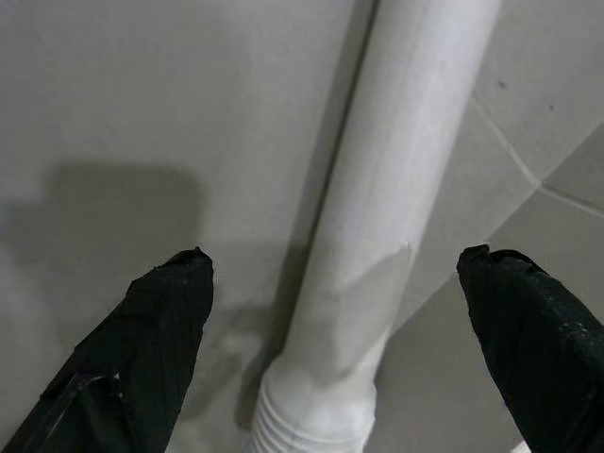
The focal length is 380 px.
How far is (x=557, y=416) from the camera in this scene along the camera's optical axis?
0.220ft

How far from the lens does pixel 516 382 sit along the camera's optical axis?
0.256 feet

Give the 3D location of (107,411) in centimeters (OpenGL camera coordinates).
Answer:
(-3.1, -3.0, -6.1)

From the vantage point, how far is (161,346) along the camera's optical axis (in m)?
0.072

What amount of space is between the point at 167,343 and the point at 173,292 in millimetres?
10

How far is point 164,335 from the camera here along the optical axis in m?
0.073

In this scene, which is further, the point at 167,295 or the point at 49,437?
the point at 167,295

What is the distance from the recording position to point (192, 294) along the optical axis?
0.090 metres

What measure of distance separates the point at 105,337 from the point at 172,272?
24 millimetres

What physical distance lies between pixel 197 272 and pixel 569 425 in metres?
0.080

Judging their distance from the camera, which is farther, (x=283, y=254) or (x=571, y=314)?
(x=283, y=254)

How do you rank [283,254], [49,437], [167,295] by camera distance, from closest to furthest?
[49,437] < [167,295] < [283,254]

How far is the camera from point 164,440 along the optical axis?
0.248 feet

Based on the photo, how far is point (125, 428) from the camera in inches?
2.51

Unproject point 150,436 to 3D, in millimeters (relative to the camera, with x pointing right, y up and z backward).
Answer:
(-27, -38, -69)

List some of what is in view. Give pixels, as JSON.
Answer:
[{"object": "white leg", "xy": [377, 236]}]

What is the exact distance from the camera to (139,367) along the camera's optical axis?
64mm
